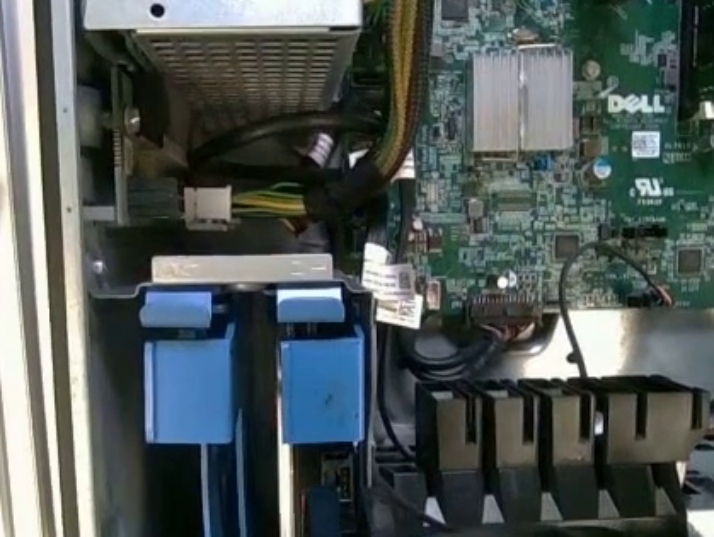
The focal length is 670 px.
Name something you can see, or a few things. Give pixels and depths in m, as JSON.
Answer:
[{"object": "disk", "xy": [322, 381], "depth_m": 0.168}]

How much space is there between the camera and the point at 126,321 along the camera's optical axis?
16.6 centimetres

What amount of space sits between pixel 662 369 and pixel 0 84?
1.134 ft

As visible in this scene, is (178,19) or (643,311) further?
(643,311)

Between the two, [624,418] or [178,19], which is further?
[624,418]

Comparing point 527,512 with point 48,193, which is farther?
point 527,512

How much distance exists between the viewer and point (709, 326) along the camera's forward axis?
13.33 inches

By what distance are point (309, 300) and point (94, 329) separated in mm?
51

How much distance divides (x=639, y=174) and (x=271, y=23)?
0.731ft

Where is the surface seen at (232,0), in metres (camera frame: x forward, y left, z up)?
(0.151, 0.028, 0.060)

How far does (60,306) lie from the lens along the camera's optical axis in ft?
0.480

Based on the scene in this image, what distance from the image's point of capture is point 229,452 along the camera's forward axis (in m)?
0.200

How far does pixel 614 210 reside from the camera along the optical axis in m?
0.319

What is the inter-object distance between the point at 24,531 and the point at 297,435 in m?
0.234

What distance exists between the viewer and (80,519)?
148 mm

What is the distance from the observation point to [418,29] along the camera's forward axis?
224mm

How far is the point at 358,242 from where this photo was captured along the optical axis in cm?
25.3

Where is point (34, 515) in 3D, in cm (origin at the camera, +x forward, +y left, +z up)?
(31.9, 16.3, -12.5)
